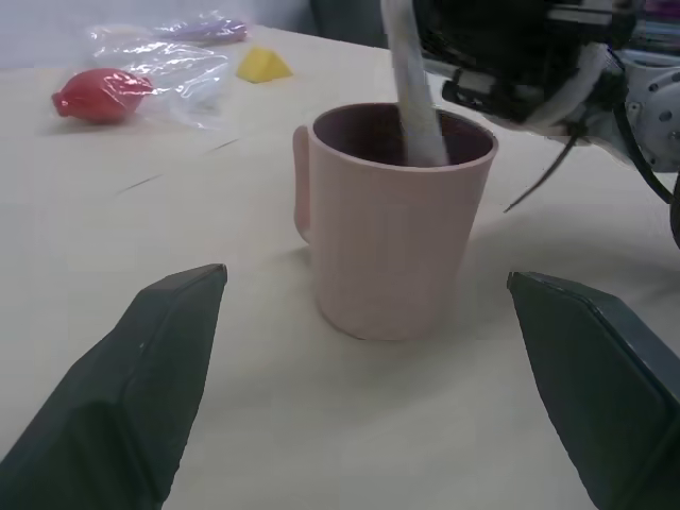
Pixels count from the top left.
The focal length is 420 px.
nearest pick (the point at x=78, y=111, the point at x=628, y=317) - The point at x=628, y=317
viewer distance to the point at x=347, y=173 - 16 cm
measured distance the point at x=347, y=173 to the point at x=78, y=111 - 37 cm
